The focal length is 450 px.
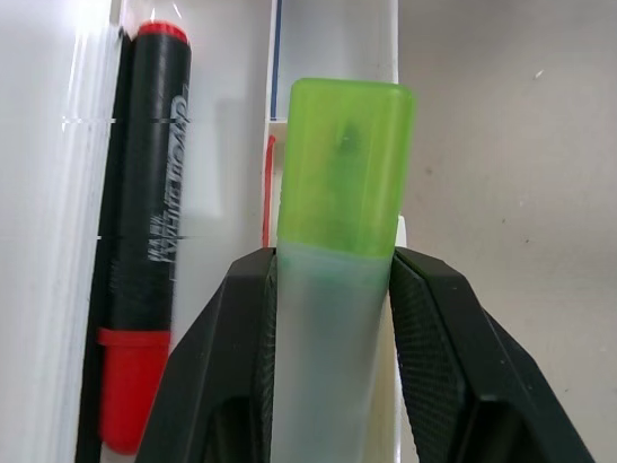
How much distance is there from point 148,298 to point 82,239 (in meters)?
0.02

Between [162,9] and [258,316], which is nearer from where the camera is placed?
[258,316]

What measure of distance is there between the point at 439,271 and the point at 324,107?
40 millimetres

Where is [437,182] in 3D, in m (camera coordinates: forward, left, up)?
(0.154, -0.044, 0.017)

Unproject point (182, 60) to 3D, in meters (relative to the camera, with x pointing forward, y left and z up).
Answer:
(0.133, 0.038, 0.052)

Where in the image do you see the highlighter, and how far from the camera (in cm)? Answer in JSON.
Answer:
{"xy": [344, 201], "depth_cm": 9.1}

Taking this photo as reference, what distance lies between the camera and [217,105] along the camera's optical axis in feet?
0.47

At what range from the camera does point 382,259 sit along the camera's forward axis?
0.09 m

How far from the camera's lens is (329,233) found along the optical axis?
92 mm

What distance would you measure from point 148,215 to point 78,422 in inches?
2.20

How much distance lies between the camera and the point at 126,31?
0.13 metres

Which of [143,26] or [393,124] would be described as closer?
[393,124]

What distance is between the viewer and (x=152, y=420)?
60 mm

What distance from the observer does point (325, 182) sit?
0.09m

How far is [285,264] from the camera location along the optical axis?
0.314ft

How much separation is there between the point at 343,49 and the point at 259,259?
83mm

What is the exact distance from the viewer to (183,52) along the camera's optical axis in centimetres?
13.4

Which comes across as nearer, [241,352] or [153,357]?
[241,352]
